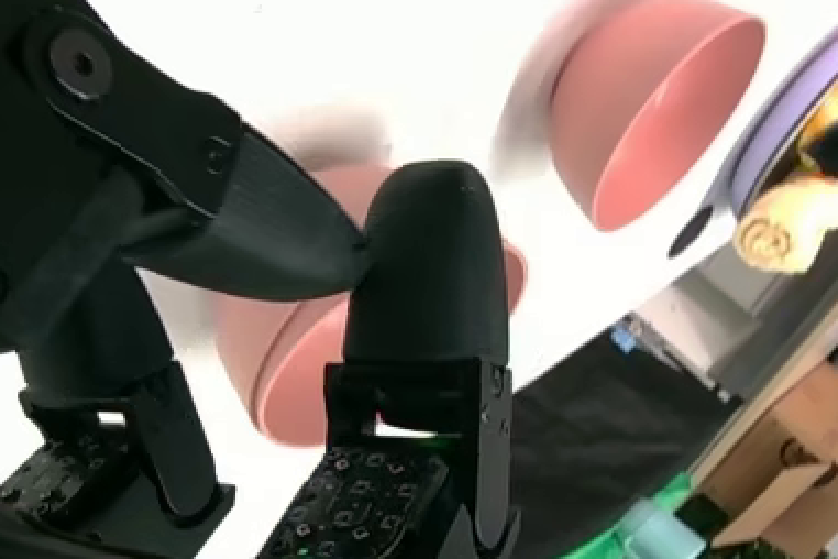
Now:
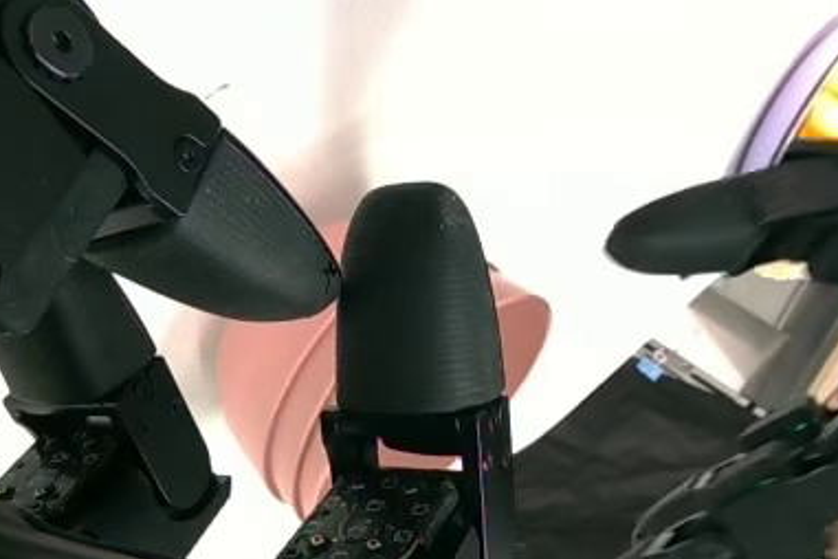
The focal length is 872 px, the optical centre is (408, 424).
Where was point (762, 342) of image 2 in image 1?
[734, 326]
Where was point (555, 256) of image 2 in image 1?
[551, 219]
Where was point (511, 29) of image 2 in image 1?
out of view
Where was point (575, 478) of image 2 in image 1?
[537, 438]
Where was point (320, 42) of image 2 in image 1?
out of view
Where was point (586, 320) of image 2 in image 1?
[571, 286]
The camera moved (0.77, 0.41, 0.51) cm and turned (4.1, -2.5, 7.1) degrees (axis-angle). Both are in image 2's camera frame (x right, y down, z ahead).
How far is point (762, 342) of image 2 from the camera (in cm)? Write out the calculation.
Same point in image 1: (734, 326)
Lens distortion: small
Without the rotation = (734, 326) rotated by (-4.1, 2.5, -7.1) degrees = (765, 345)
Shift in x = 765 − 762 = 3 px, too small to triangulate
Depth ≈ 168.6 cm
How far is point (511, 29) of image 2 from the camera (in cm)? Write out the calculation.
Same point in image 1: out of view, so can't triangulate
Depth ≈ 37.9 cm
